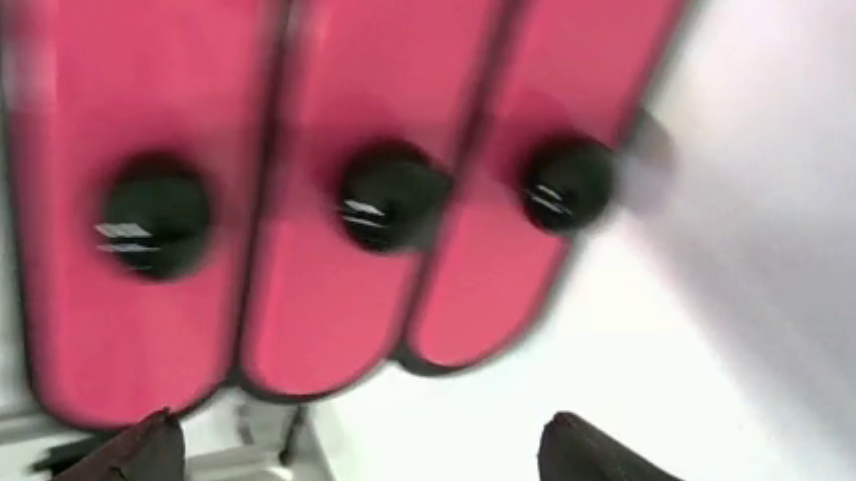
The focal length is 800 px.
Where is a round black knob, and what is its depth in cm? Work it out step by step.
Location: (154, 230)
Edge pixels: (131, 271), (185, 163)
Apparent size = √((185 − 131)² + (271 − 163)²) = 121 px
Physical size ≈ 2.8 cm
Distance = focal length × physical size ÷ apparent size = 800 × 2.8 ÷ 121 = 18.5 cm
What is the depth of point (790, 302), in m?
0.205
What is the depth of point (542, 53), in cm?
20.8
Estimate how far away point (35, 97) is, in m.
0.163
